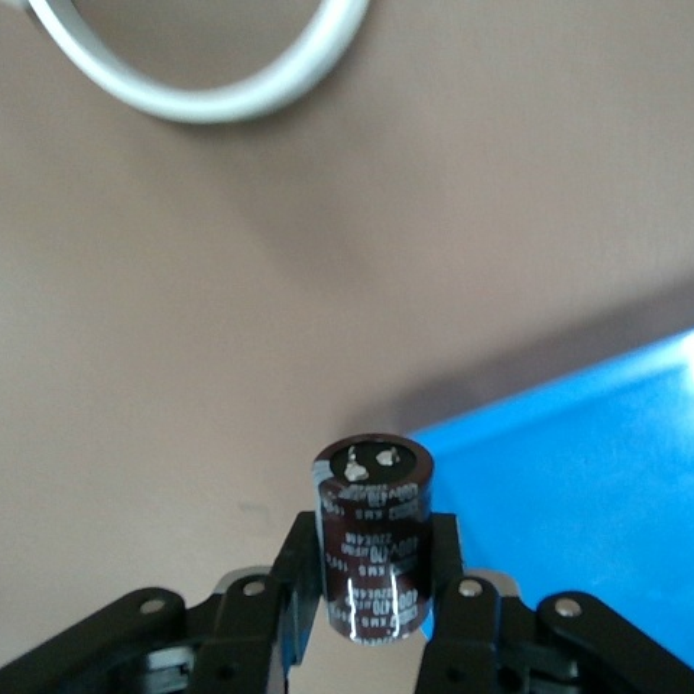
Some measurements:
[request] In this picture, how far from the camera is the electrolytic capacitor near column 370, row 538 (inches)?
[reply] 5.2 inches
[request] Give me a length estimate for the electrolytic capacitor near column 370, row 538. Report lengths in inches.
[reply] 2.1 inches
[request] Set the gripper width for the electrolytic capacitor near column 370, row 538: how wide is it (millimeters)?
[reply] 28 millimeters
